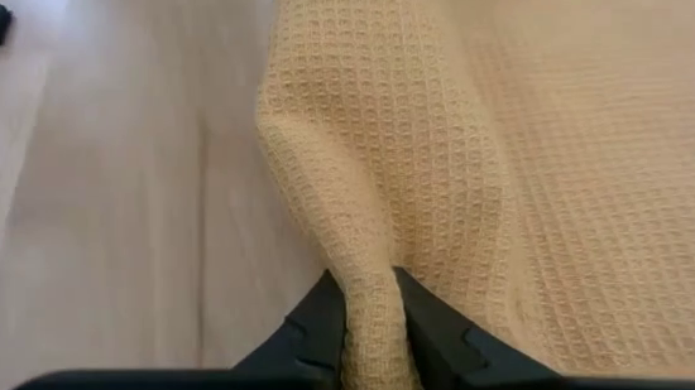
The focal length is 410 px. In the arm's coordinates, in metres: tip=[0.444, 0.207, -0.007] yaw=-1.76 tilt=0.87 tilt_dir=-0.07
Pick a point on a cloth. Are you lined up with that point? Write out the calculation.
Cloth: pixel (413, 143)
Going straight down, the gripper lands at: (369, 283)
Gap right in the image ≈ 0.014 m
Gap up in the image ≈ 0.032 m
Image right, in the arm's axes = (cos(yaw), sin(yaw)) = (cos(-1.76), sin(-1.76)) = (-0.188, -0.982)
Image up, in the arm's axes = (-sin(yaw), cos(yaw)) = (0.982, -0.188)
Move = gap right × image right + gap up × image up = 0.014 × (-0.188, -0.982) + 0.032 × (0.982, -0.188) = (0.029, -0.020) m
New position = tip + move = (0.444, 0.207) + (0.029, -0.020) = (0.473, 0.187) m
Distance to move = √(0.029² + (-0.020)²) = 0.035 m
Lined up (within 0.02 m)? 0.035 ≥ 0.02, so no
